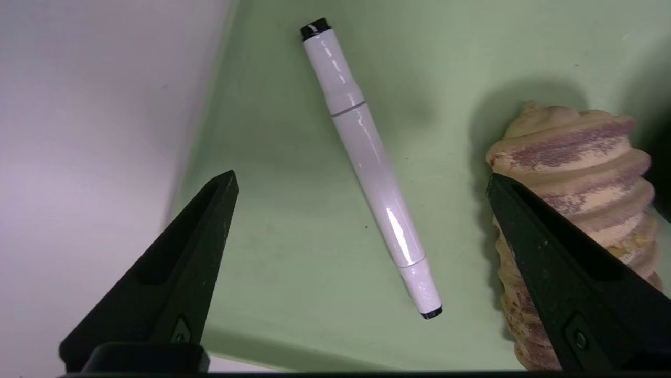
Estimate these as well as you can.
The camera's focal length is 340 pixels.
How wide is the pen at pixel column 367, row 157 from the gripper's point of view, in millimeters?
I'd estimate 17 mm.

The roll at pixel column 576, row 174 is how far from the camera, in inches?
Depth: 5.2 in.

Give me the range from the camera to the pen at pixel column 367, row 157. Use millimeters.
Looks like 154 mm.

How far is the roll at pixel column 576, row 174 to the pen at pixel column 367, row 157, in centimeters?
They're about 8.4 cm apart.

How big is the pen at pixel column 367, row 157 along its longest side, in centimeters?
That's around 15.2 cm.

